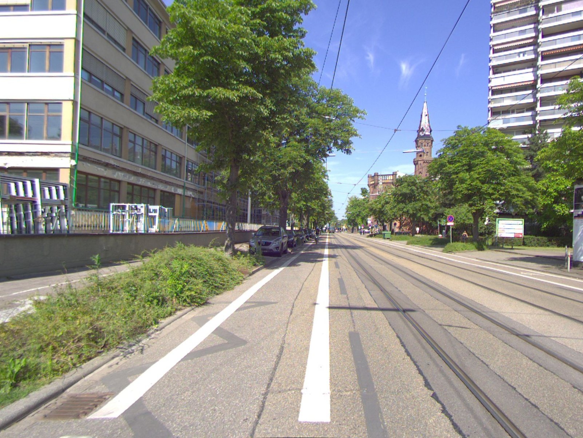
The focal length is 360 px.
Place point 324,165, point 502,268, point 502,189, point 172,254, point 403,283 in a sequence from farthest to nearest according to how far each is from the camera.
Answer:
1. point 324,165
2. point 502,189
3. point 502,268
4. point 403,283
5. point 172,254

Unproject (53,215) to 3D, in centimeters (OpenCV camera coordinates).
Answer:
(-796, -10, 1220)

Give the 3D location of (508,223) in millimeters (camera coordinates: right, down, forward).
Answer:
(28839, 631, 46913)

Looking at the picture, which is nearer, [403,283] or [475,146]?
[403,283]

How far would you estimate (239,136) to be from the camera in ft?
40.9

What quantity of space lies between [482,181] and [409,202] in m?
26.8

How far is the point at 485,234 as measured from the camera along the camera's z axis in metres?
39.3

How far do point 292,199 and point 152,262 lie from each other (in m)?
29.3

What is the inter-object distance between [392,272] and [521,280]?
3.75 m

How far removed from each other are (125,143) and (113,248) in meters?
19.7

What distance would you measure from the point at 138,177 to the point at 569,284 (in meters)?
30.8

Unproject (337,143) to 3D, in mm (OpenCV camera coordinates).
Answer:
(3138, -4900, 24471)

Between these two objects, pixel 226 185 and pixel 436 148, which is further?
pixel 436 148

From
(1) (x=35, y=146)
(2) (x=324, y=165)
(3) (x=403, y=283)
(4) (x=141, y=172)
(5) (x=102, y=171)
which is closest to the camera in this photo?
(3) (x=403, y=283)

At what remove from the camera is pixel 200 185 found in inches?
1847

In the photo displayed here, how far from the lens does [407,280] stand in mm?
9814

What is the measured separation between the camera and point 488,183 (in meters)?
28.8

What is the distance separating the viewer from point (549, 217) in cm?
3612

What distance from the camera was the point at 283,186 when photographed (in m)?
26.5

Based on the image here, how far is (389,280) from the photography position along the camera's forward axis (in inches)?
384

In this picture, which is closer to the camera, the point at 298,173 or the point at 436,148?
the point at 298,173

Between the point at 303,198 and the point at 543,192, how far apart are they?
25155 millimetres

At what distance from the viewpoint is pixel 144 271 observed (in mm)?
7414
